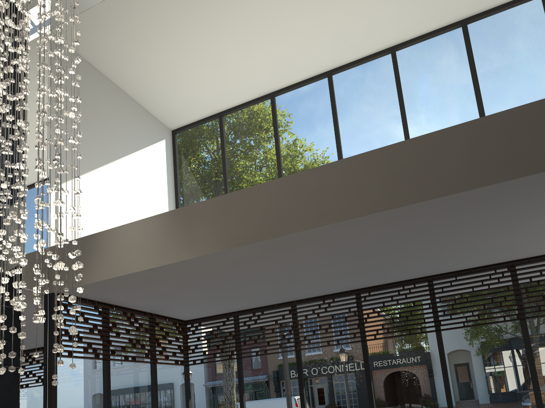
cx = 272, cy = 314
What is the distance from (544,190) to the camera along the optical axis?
324cm

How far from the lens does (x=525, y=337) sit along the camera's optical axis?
16.0ft

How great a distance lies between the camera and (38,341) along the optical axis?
4474mm

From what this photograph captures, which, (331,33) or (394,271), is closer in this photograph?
(394,271)

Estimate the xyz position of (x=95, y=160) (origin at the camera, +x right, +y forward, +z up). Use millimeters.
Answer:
(-2172, 5617, 1880)

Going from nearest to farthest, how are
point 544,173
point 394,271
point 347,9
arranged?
point 544,173
point 394,271
point 347,9

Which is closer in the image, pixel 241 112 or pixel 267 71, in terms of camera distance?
pixel 267 71

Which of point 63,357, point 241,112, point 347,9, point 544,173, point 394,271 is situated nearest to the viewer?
point 544,173

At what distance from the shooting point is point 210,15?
5282mm

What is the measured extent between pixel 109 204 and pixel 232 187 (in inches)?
71.9

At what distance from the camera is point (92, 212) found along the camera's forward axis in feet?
17.8

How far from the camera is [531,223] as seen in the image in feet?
12.7

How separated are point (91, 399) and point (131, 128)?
378 cm

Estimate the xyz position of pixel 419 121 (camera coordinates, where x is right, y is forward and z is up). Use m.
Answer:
(1.84, 5.72, 2.40)

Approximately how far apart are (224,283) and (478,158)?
2710 mm

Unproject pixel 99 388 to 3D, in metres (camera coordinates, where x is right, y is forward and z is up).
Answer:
(-1.92, 5.09, -0.82)

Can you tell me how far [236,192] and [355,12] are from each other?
10.5 ft

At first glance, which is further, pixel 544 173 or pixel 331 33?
pixel 331 33

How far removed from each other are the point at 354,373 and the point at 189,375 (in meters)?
2.41

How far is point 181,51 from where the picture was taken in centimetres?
576

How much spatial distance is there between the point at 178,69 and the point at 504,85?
4.06 meters

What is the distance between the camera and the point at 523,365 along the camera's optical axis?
16.0ft

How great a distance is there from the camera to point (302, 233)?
11.9 feet
